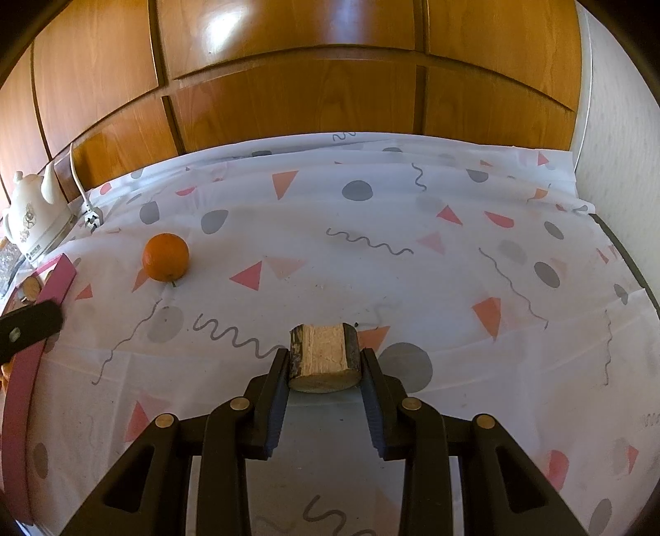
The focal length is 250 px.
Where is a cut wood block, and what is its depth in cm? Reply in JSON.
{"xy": [324, 352], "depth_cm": 10.2}
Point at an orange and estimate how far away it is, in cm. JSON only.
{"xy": [166, 255], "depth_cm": 15.7}
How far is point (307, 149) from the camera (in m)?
0.33
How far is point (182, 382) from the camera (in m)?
0.12
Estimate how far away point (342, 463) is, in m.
0.09
